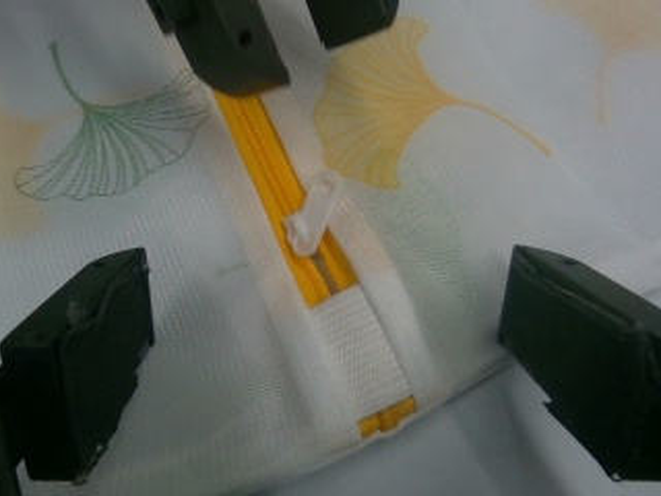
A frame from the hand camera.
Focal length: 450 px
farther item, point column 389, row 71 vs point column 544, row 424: Point column 389, row 71
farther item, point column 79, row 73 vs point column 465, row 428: Point column 79, row 73
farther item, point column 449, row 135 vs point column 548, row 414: Point column 449, row 135
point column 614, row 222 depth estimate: 0.127 m
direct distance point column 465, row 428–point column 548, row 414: 0.020 m
